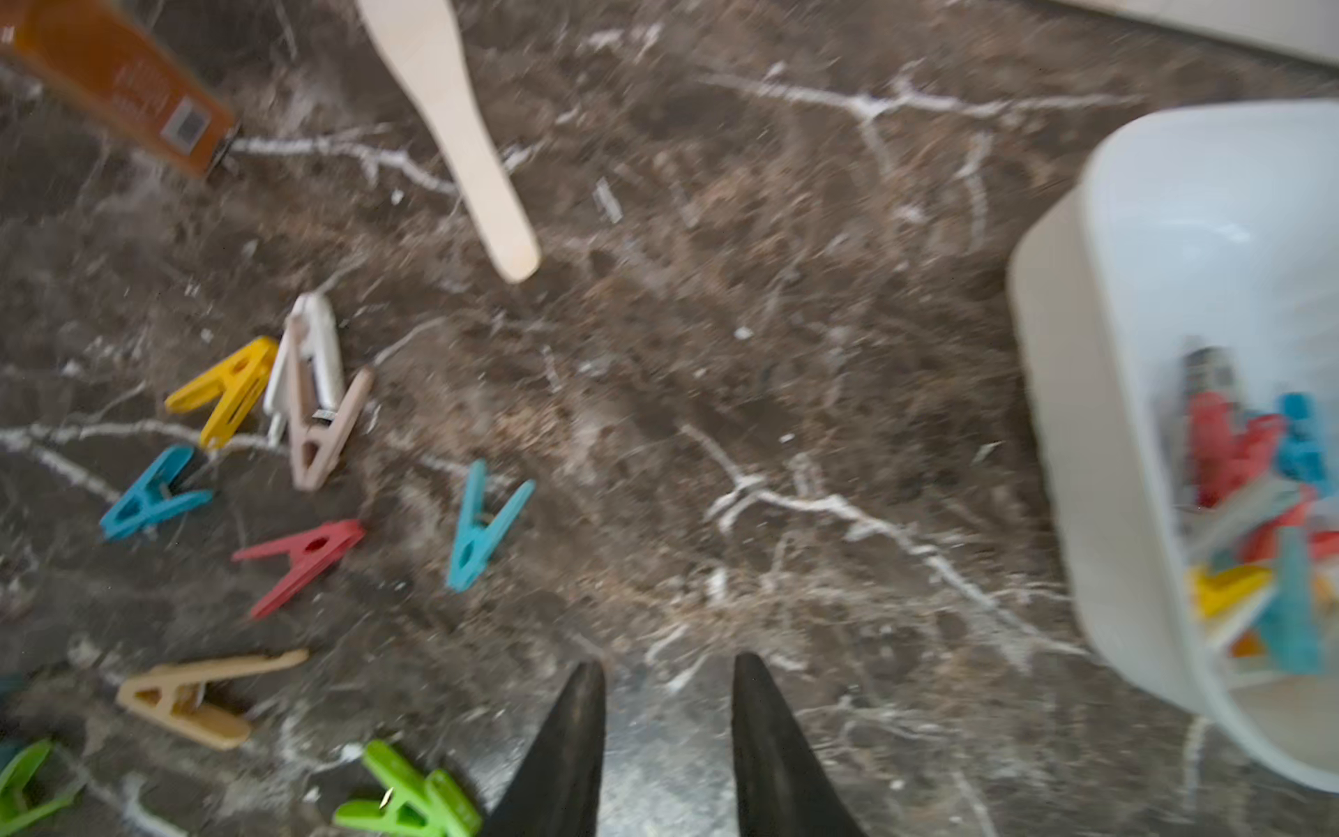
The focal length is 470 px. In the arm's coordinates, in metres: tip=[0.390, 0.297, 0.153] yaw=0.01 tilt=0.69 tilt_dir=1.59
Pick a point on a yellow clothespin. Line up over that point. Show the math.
Yellow clothespin: pixel (234, 381)
Spot straight below the gripper: (671, 597)
Error right in the image ≈ -0.219 m
Error up in the image ≈ 0.094 m
Image right, in the arm's axes = (cos(yaw), sin(yaw)) = (cos(0.01), sin(0.01)) = (1.000, 0.010)
Image up, in the arm's axes = (-sin(yaw), cos(yaw)) = (-0.010, 1.000)
Move = error right × image right + error up × image up = -0.219 × (1.000, 0.010) + 0.094 × (-0.010, 1.000) = (-0.220, 0.092) m
New position = tip + move = (0.390, 0.297) + (-0.220, 0.092) = (0.170, 0.389) m
Distance to move = √((-0.220)² + 0.092²) = 0.238 m
Lined up before the move (within 0.02 m)? 0.238 ≥ 0.02, so no
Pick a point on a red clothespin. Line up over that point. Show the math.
Red clothespin: pixel (318, 547)
Spot straight below the gripper: (671, 597)
Error right in the image ≈ -0.171 m
Error up in the image ≈ 0.020 m
Image right, in the arm's axes = (cos(yaw), sin(yaw)) = (cos(0.01), sin(0.01)) = (1.000, 0.010)
Image up, in the arm's axes = (-sin(yaw), cos(yaw)) = (-0.010, 1.000)
Move = error right × image right + error up × image up = -0.171 × (1.000, 0.010) + 0.020 × (-0.010, 1.000) = (-0.171, 0.018) m
New position = tip + move = (0.390, 0.297) + (-0.171, 0.018) = (0.219, 0.315) m
Distance to move = √((-0.171)² + 0.018²) = 0.172 m
Lined up before the move (within 0.02 m)? 0.172 ≥ 0.02, so no
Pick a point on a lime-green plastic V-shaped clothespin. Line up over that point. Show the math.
Lime-green plastic V-shaped clothespin: pixel (425, 806)
Spot straight below the gripper: (671, 597)
Error right in the image ≈ -0.107 m
Error up in the image ≈ -0.081 m
Image right, in the arm's axes = (cos(yaw), sin(yaw)) = (cos(0.01), sin(0.01)) = (1.000, 0.010)
Image up, in the arm's axes = (-sin(yaw), cos(yaw)) = (-0.010, 1.000)
Move = error right × image right + error up × image up = -0.107 × (1.000, 0.010) + (-0.081) × (-0.010, 1.000) = (-0.106, -0.082) m
New position = tip + move = (0.390, 0.297) + (-0.106, -0.082) = (0.284, 0.215) m
Distance to move = √((-0.106)² + (-0.082)²) = 0.134 m
Lined up before the move (within 0.02 m)? 0.134 ≥ 0.02, so no
